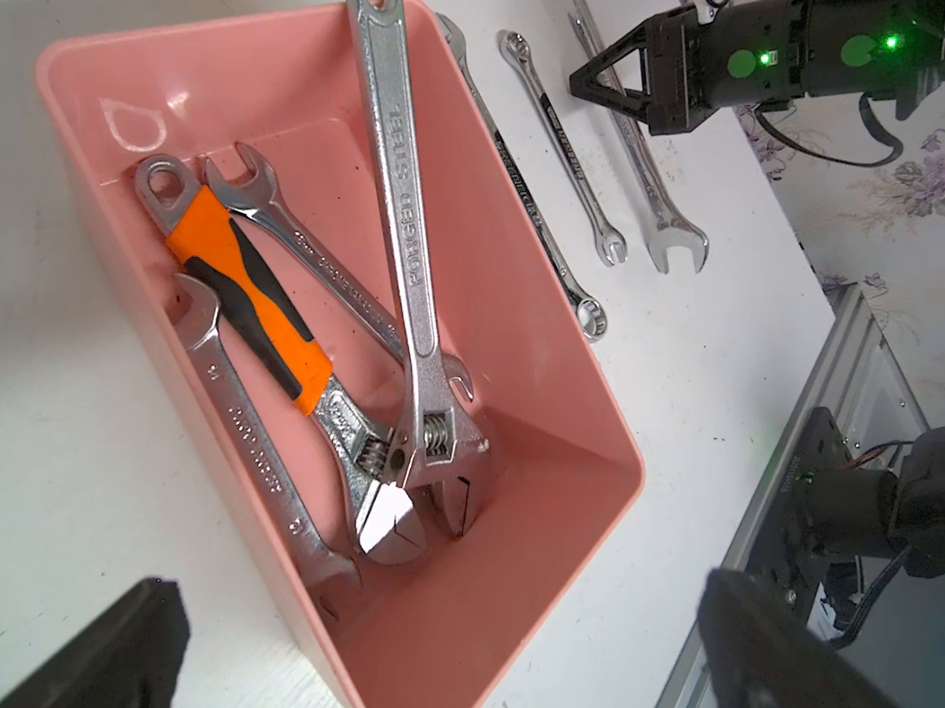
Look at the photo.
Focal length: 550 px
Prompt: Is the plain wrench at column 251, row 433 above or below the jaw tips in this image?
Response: above

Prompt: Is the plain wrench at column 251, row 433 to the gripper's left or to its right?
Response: left

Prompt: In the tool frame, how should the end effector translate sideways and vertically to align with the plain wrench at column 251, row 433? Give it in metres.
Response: 0.083 left, then 0.067 down

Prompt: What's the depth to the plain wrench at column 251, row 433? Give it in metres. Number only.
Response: 0.232

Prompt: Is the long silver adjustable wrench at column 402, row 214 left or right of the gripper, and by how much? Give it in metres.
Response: 0.020 left

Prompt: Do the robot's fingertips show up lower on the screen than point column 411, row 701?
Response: no

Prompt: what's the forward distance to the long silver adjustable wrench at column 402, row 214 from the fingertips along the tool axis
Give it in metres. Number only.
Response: 0.170

